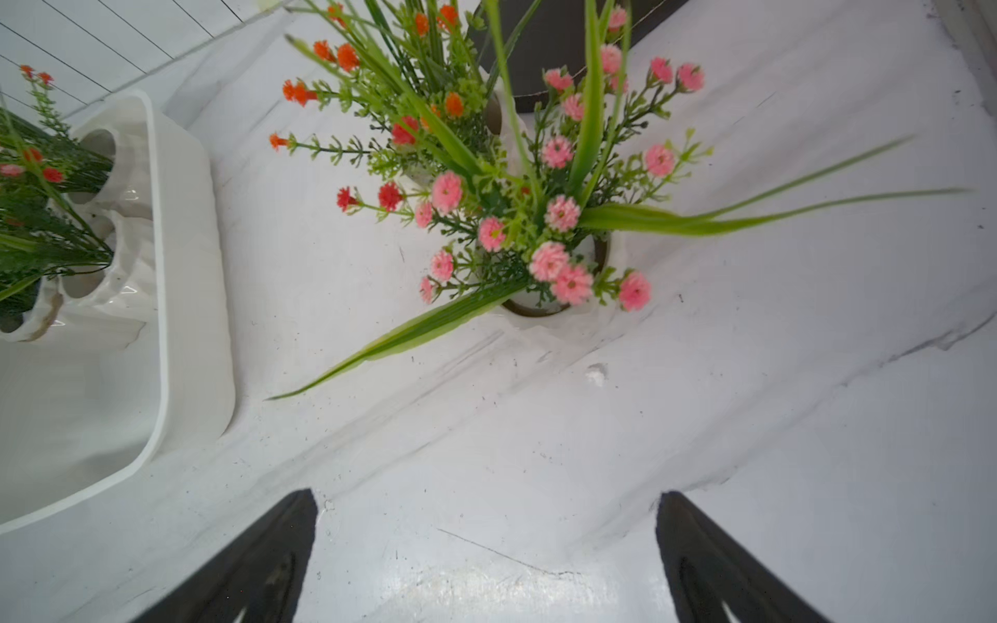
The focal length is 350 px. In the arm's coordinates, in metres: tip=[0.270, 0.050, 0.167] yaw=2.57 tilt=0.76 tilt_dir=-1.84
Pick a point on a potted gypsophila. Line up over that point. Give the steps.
Potted gypsophila: at (517, 224)
Where the gripper would land: (548, 449)
Gap right in the picture ≈ 0.010 m (measured in the arm's xy plane; from this camera angle, the point appears left of the landing spot)
Gap up in the picture ≈ 0.078 m
Picture right, in the arm's axes = (cos(yaw), sin(yaw)) = (cos(2.57), sin(2.57)) = (-0.841, 0.541)
Picture up, in the arm's axes = (-sin(yaw), cos(yaw)) = (-0.541, -0.841)
Move = gap right * picture right + gap up * picture up = 0.010 * (-0.841, 0.541) + 0.078 * (-0.541, -0.841) = (-0.051, -0.060) m
Target = tip + move = (0.270, 0.050) + (-0.051, -0.060) = (0.219, -0.010) m
Length of the move = sqrt((-0.051)^2 + (-0.060)^2) = 0.079 m
Already lined up (within 0.02 m)? 0.079 >= 0.02, so no
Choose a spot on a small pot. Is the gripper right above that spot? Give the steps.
Small pot: at (116, 290)
Where the gripper would land: (548, 449)
Gap right in the picture ≈ -0.348 m
Gap up in the picture ≈ 0.112 m
Picture right, in the arm's axes = (cos(yaw), sin(yaw)) = (cos(2.57), sin(2.57)) = (-0.841, 0.541)
Picture up, in the arm's axes = (-sin(yaw), cos(yaw)) = (-0.541, -0.841)
Move = gap right * picture right + gap up * picture up = -0.348 * (-0.841, 0.541) + 0.112 * (-0.541, -0.841) = (0.232, -0.282) m
Target = tip + move = (0.270, 0.050) + (0.232, -0.282) = (0.502, -0.232) m
Length of the move = sqrt(0.232^2 + (-0.282)^2) = 0.365 m
Lined up (within 0.02 m)? 0.365 >= 0.02, so no
